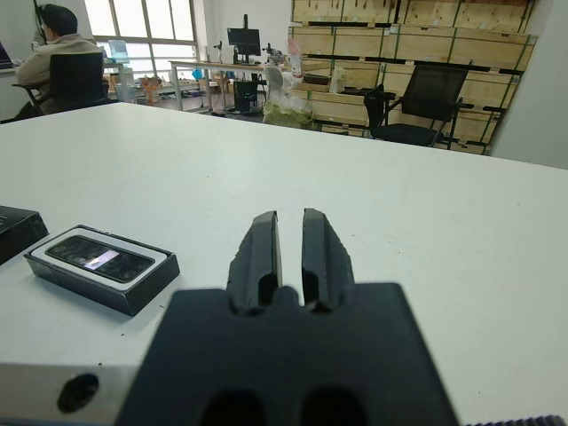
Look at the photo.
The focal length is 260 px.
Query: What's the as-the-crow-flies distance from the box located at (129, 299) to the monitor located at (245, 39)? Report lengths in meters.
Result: Approx. 3.811 meters.
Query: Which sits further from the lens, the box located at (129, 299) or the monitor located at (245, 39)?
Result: The monitor.
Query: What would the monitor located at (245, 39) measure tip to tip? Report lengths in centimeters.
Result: Approx. 37.1 centimeters.
